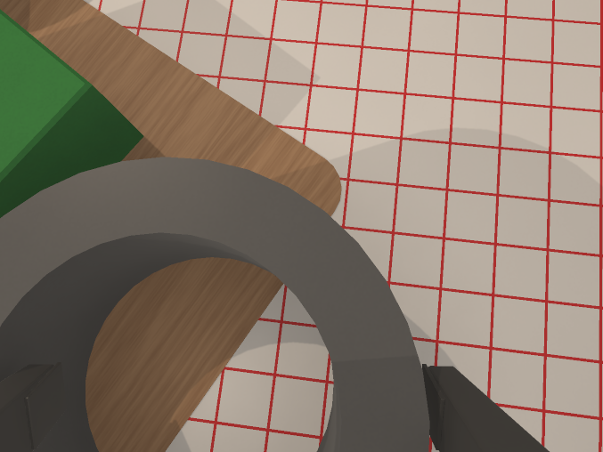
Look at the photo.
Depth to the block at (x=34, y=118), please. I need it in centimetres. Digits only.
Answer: 11.5
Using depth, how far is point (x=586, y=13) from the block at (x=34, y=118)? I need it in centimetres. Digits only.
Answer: 17.5
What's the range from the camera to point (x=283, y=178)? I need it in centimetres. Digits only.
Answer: 14.9
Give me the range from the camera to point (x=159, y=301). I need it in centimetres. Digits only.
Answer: 14.3
